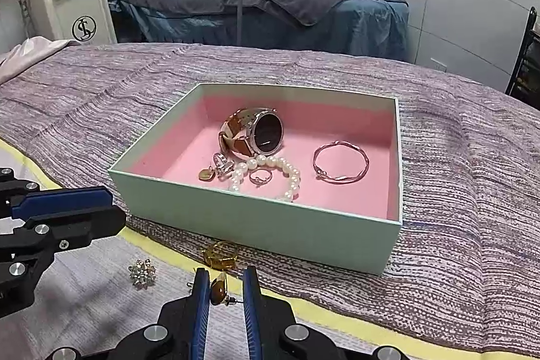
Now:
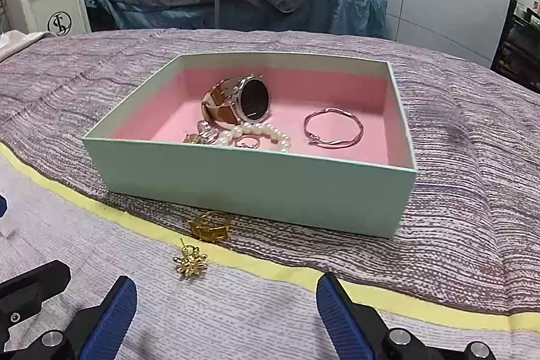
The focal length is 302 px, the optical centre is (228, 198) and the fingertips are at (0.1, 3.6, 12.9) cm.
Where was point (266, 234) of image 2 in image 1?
[269, 265]
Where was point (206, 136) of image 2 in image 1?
[222, 168]
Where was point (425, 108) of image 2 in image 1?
[431, 141]
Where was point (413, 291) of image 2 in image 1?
[392, 325]
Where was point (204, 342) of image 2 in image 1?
[210, 357]
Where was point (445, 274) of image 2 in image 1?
[425, 311]
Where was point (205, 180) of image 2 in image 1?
[217, 217]
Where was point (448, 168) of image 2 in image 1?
[445, 206]
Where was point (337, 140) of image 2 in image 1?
[343, 175]
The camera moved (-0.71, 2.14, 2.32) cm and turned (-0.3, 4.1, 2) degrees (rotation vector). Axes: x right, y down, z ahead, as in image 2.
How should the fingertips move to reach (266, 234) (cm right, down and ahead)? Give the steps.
Same point in image 1: (269, 265)
Lens distortion: small
With the camera's turn undone = (269, 265) rotated by (0.3, -4.1, -2) degrees = (249, 262)
Shift in y = 262 - 234 = 28 px
Pixels from centre = 262 - 198 = 64 px
Depth = (focal length * move down - pixels from centre * move ahead) / shift = (302 * 2.14 - 64 * 2.32) / 28 = (646.28 - 148.48) / 28 = 497.8 / 28 = 17.8 cm
Right of the camera = (x - centre x) * depth / focal length = (266 - 228) * 17.8 / 302 = 2.2 cm
Down from the camera = (y - centre y) * depth / focal length = (234 - 198) * 17.8 / 302 = 2.1 cm
Offset = (right, down, depth) - fingertips = (2.2, 2.1, 17.8) - (0.1, 3.6, 12.9) = (2.1, -1.5, 4.9) cm
If I closed now, would that point be between the fingertips? no
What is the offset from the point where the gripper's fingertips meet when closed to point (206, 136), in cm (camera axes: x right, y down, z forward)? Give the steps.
Same point in image 1: (222, 168)
Lens distortion: small
With the camera's turn undone = (222, 168) rotated by (0.3, -4.1, -2) degrees = (199, 167)
Shift in y = 167 - 136 = 31 px
Pixels from centre = 167 - 198 = -31 px
Depth = (focal length * move down - pixels from centre * move ahead) / shift = (302 * 2.14 - (-31) * 2.32) / 31 = (646.28 - (-71.92)) / 31 = 718.2 / 31 = 23.2 cm
Right of the camera = (x - centre x) * depth / focal length = (206 - 228) * 23.2 / 302 = -1.7 cm
Down from the camera = (y - centre y) * depth / focal length = (136 - 198) * 23.2 / 302 = -4.8 cm
Offset = (right, down, depth) - fingertips = (-1.7, -4.8, 23.2) - (0.1, 3.6, 12.9) = (-1.8, -8.4, 10.3) cm
If I closed now, would that point be between the fingertips? no
